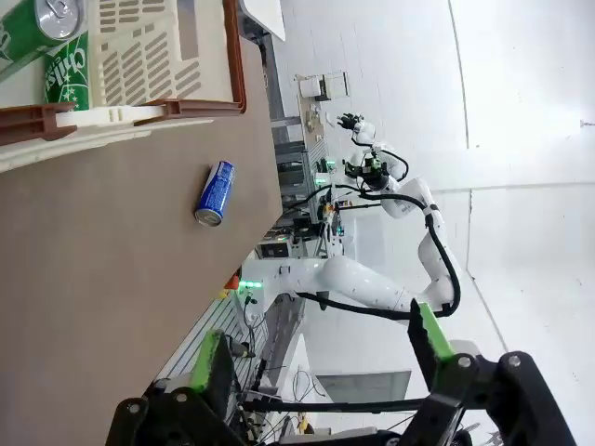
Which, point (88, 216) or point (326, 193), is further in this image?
point (326, 193)

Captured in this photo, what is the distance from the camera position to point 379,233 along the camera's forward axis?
292.3cm

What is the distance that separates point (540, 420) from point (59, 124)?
0.653 ft

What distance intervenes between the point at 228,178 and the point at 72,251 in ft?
1.230

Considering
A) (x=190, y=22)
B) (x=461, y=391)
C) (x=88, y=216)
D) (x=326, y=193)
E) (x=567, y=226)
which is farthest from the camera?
(x=567, y=226)

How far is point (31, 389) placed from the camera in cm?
23.3

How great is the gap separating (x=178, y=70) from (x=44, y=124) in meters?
0.267

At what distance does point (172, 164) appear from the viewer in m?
0.534

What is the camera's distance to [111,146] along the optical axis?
1.254ft

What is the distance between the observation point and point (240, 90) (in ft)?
1.037

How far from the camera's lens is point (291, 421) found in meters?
1.217

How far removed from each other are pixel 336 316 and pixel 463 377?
4479mm

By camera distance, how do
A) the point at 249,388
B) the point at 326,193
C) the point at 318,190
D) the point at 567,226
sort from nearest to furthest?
1. the point at 249,388
2. the point at 318,190
3. the point at 326,193
4. the point at 567,226

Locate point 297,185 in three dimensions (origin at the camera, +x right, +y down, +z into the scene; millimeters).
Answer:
(-53, -464, 2842)

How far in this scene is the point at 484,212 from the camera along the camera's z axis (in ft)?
13.828

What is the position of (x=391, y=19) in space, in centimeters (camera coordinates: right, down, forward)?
(118.3, -296.6, 376.3)

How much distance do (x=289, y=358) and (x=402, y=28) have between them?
435.5 cm

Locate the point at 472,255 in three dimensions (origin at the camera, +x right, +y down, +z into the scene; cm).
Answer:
(243.6, 23.7, 444.2)

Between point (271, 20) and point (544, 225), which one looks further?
point (544, 225)

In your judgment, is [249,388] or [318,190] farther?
[318,190]

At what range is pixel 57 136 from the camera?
4.51 inches

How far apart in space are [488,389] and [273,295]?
3.409 feet

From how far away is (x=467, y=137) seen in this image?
3996mm
